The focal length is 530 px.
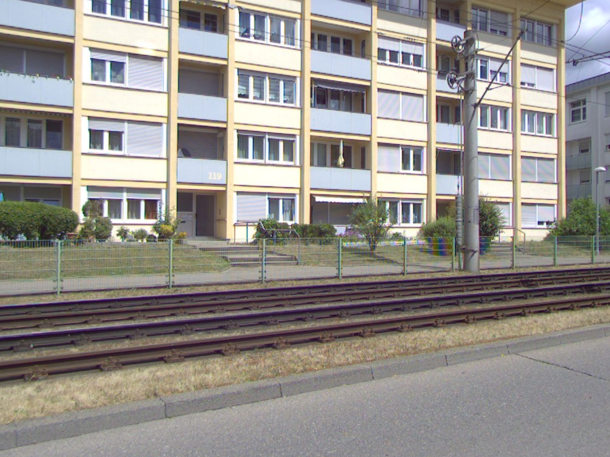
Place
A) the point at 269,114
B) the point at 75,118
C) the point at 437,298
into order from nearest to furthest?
the point at 437,298
the point at 75,118
the point at 269,114

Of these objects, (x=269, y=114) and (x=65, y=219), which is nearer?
(x=65, y=219)

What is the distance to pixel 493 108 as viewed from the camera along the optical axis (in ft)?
101

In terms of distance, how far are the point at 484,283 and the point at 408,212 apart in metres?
13.9

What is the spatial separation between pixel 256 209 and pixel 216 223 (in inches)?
73.6

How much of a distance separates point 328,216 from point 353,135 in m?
4.00

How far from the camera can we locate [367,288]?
1207cm

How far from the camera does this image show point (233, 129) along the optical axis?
23.1 m

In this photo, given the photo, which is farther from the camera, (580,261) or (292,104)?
(292,104)

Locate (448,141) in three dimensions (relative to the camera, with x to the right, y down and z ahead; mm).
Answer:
(7640, -4485, 28838)

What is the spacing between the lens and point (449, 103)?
99.5 ft

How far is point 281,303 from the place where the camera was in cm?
1058

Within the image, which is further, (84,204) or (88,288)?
(84,204)

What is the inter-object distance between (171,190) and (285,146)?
6.03 m

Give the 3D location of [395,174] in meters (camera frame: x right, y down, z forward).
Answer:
(4.57, -2.69, 27.33)

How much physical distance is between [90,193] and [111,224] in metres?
1.47

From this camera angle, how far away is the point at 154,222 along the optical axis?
19.9 meters

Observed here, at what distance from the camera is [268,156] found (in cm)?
2413

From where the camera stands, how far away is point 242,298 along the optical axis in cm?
1029

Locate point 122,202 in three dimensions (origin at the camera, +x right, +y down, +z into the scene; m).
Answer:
(-7.35, -1.01, 20.99)

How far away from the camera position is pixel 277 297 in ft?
35.3

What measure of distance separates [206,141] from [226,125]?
1429 millimetres

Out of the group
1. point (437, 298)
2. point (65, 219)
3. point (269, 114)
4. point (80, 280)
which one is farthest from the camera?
point (269, 114)
